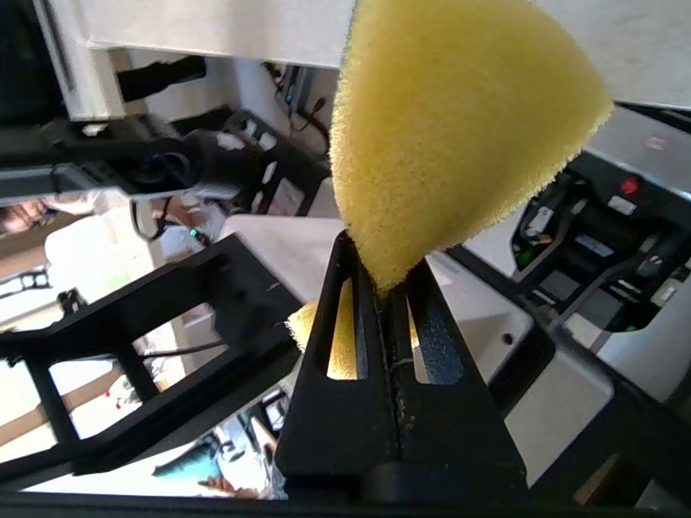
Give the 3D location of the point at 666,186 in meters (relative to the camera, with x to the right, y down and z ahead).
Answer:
(0.559, -0.127, 0.825)

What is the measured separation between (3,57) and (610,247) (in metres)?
1.484

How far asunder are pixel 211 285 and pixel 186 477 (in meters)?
3.639

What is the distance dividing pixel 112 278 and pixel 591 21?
159.8cm

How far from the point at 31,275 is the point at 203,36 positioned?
2.023 m

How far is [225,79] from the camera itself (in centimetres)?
222.7

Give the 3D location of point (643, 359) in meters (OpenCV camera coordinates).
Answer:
(0.598, 0.202, 0.948)

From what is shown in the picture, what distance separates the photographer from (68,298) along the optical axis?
7.318 ft

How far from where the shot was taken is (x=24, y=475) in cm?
18.4

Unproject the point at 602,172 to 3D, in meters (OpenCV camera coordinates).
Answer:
(0.493, -0.167, 0.907)

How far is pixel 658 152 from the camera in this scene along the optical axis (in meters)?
0.819

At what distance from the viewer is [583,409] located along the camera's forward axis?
38.3 cm

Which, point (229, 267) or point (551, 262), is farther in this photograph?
point (551, 262)

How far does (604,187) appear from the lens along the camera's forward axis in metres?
0.911

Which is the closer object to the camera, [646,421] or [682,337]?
[646,421]

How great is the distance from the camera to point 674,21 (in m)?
0.255

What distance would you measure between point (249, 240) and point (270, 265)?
0.091 feet

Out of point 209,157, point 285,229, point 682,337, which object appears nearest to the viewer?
point 285,229

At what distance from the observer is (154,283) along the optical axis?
0.918ft

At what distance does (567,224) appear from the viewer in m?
0.995

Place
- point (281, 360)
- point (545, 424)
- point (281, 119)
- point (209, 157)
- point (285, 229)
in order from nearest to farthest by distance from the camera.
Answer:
point (281, 360) < point (285, 229) < point (545, 424) < point (209, 157) < point (281, 119)

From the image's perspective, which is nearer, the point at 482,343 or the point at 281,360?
the point at 281,360

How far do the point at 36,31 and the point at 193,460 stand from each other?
306.0 centimetres
